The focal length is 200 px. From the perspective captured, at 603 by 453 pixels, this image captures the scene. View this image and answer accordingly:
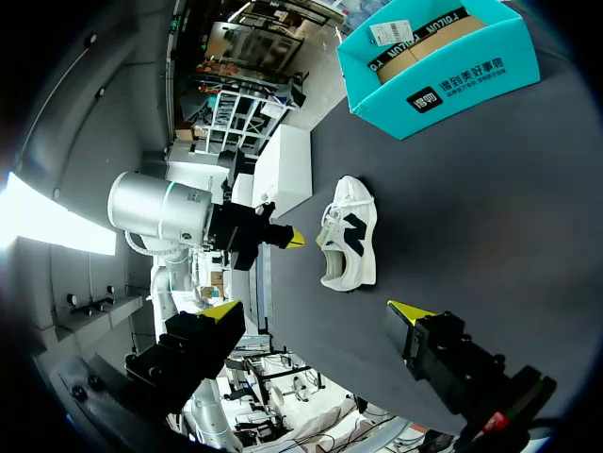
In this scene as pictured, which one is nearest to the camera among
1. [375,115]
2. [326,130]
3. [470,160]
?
[470,160]

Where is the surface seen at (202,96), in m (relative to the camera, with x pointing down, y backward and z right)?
(-2.307, -2.367, -1.937)

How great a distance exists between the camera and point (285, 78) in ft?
9.464

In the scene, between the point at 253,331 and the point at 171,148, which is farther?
the point at 171,148

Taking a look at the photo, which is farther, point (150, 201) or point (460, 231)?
point (460, 231)

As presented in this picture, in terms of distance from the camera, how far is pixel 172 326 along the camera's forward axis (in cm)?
6.2

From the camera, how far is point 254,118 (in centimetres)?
378.2

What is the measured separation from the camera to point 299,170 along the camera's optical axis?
717 millimetres

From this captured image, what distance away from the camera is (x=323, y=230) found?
429 mm

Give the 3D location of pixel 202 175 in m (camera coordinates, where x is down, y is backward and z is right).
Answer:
(-1.472, -4.351, -2.929)

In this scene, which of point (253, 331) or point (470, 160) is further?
point (253, 331)

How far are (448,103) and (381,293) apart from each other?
434mm

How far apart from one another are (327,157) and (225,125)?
12.562 feet

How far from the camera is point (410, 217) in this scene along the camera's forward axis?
37.8 cm

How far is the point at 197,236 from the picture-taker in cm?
27.1

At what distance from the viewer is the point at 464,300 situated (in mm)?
259

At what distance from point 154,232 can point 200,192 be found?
101mm

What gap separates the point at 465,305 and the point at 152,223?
20.88 inches

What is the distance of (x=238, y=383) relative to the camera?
3.787 meters

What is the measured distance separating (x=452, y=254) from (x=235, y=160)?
4.019 m

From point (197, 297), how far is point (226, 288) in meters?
3.135

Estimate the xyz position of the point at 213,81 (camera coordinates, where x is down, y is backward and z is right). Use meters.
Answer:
(-2.413, -2.165, -1.642)

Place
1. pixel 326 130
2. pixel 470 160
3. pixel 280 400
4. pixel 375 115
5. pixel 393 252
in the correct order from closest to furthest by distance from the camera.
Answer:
pixel 470 160 → pixel 375 115 → pixel 393 252 → pixel 326 130 → pixel 280 400
